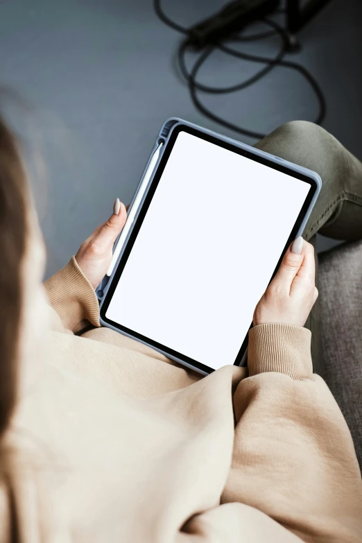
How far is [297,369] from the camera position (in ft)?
1.78

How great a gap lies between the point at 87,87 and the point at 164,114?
219mm

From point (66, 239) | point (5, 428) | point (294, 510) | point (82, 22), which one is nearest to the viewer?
point (5, 428)

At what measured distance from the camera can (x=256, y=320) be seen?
586 mm

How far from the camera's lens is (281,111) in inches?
45.7

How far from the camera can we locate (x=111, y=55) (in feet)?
4.08

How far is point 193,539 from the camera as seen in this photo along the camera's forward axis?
0.40 metres

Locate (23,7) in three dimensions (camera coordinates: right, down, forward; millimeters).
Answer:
(-437, -729, 1296)

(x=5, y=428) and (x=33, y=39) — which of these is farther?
(x=33, y=39)

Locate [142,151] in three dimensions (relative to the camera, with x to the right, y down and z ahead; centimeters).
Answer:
(-9, -30, 115)

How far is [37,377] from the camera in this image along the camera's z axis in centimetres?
40

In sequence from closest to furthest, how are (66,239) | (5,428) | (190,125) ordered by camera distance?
1. (5,428)
2. (190,125)
3. (66,239)

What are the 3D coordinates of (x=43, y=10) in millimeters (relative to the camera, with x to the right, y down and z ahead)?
(-382, -723, 1299)

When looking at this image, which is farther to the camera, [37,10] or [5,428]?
[37,10]

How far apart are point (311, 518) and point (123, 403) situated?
0.70 ft

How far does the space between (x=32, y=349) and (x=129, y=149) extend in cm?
88

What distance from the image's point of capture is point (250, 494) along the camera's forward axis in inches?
18.4

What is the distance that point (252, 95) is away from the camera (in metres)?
1.19

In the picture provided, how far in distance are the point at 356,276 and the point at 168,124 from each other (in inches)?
14.2

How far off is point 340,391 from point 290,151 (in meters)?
0.34

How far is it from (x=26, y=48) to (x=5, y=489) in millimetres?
1207

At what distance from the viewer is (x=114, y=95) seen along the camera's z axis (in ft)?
3.95

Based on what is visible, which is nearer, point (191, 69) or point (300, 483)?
point (300, 483)
